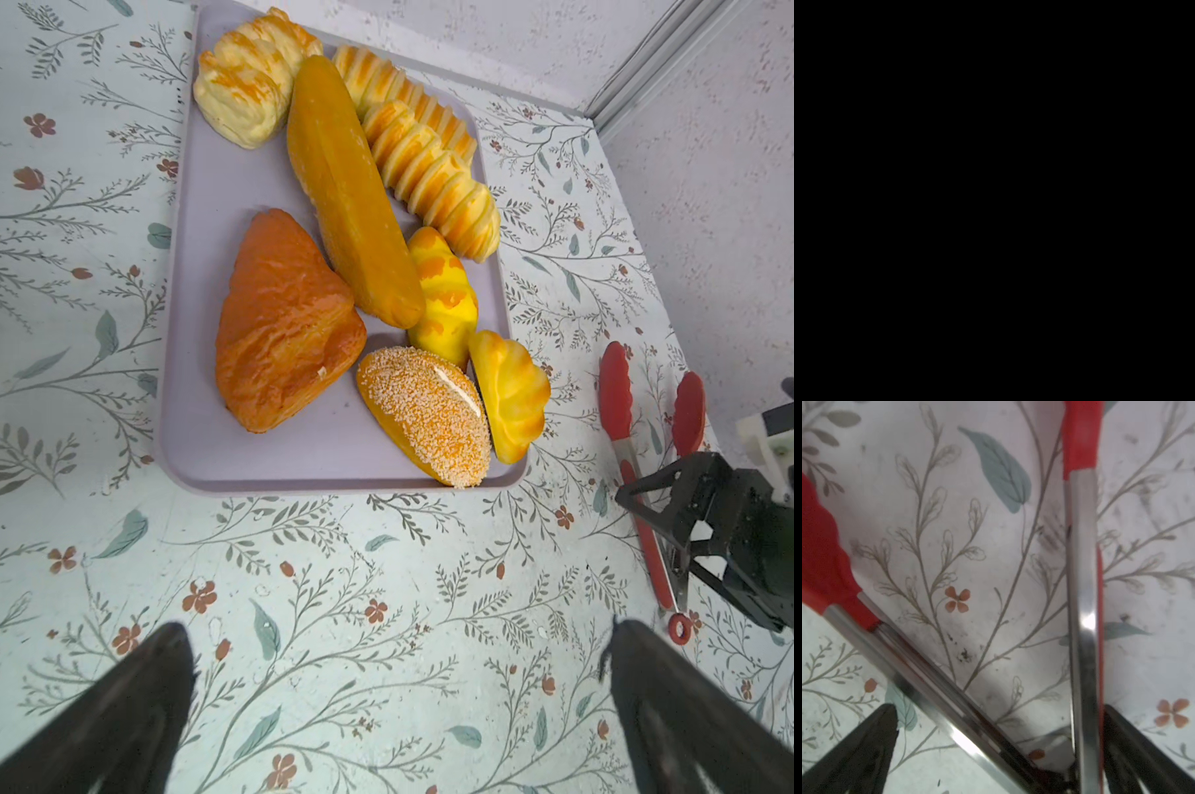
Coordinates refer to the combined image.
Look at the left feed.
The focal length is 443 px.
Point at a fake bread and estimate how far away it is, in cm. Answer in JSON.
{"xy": [345, 186], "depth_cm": 30.4}
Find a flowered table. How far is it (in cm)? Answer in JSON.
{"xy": [15, 481], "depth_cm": 22.4}
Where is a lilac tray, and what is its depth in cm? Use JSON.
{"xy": [214, 179], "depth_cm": 32.3}
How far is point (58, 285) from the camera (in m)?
0.260
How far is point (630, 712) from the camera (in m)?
0.087
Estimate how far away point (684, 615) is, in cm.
39.5
